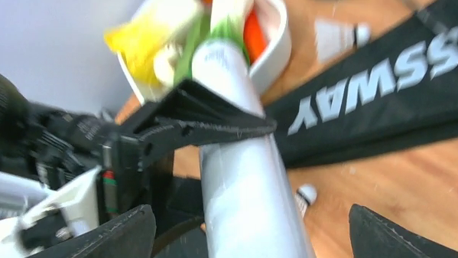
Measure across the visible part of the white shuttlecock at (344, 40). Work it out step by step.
Actual size ~ 7.4 cm
Edges: (316, 40), (368, 40)
Size in the image = 368 - 316 = 52 px
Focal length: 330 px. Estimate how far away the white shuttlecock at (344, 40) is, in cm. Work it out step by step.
Depth = focal length * actual size / size in the image = 330 * 7.4 / 52 = 47.0 cm
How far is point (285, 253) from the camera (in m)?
0.181
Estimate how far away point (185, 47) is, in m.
0.613
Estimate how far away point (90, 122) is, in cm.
23.0
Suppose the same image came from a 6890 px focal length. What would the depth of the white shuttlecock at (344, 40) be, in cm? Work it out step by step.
Depth = focal length * actual size / size in the image = 6890 * 7.4 / 52 = 980.5 cm
